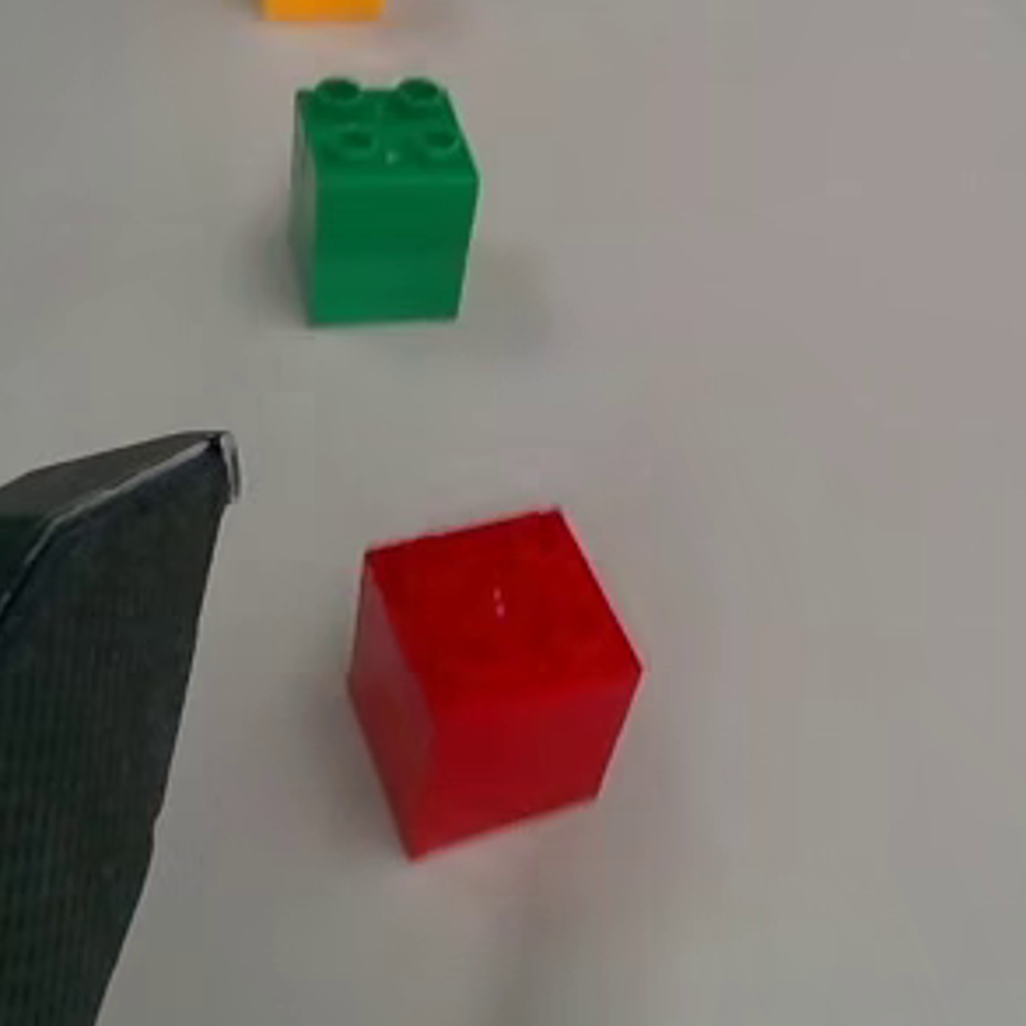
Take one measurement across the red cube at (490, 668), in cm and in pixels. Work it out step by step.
Physical size ~ 4.4 cm
Endpoints: (446, 534), (540, 816)
Size in the image = sqrt((540 - 446)**2 + (816 - 534)**2) = 297 px
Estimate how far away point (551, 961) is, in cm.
18.8
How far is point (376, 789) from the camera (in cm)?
20.2
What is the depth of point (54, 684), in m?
0.070
